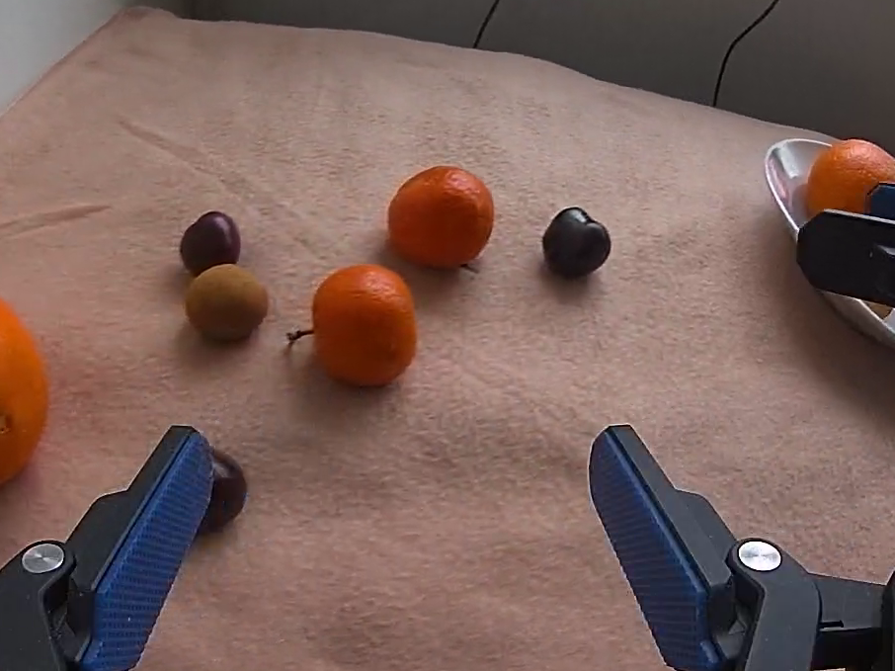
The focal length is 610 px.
Question: From the camera's view, can you rule out the large orange at pixel (x=443, y=210) being to the left of the tangerine at pixel (x=854, y=166)?
1) yes
2) no
Answer: 2) no

Question: If the small dark fruit at pixel (x=574, y=242) were pulled directly toward the tangerine at pixel (x=854, y=166), would it move to the right or left in the image?
1) right
2) left
Answer: 1) right

